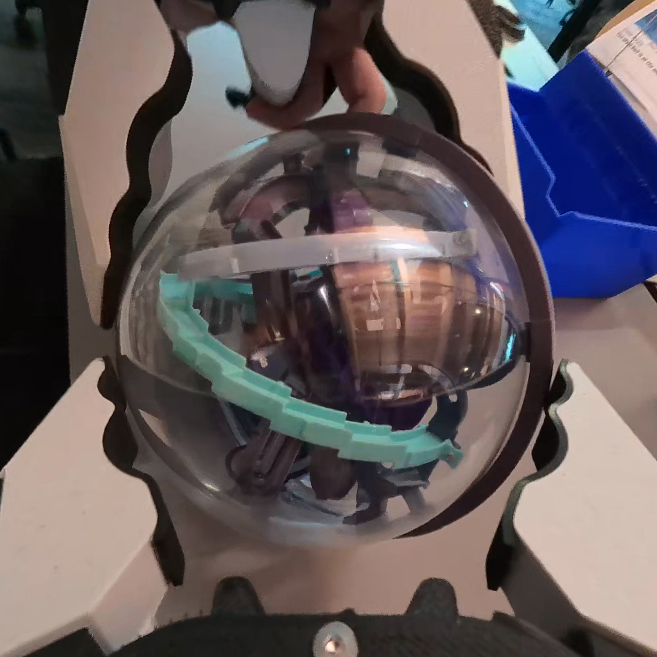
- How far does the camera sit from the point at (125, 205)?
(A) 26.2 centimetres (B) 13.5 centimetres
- B
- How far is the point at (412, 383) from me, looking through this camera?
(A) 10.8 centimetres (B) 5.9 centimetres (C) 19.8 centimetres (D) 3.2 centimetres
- A
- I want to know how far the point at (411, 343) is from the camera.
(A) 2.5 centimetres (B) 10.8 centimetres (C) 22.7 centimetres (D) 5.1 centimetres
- B
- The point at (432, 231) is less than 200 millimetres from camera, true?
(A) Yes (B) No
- A
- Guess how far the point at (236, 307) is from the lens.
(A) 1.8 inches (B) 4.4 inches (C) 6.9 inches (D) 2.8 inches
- B
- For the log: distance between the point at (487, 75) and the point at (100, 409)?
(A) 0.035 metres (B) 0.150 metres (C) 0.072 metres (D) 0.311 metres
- B
